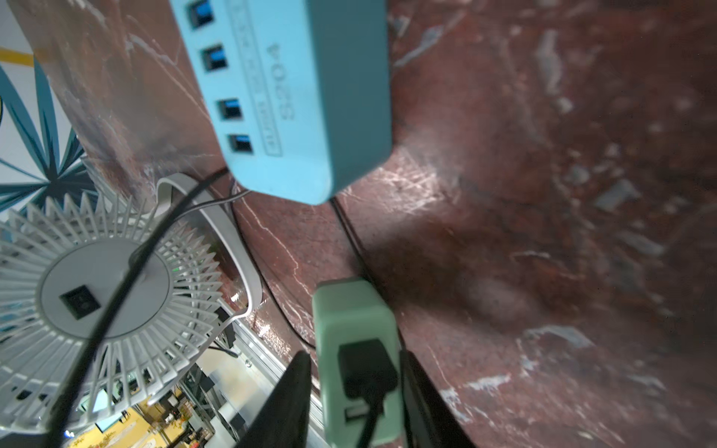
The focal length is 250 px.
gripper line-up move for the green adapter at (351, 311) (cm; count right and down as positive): [-0.1, -2.2]
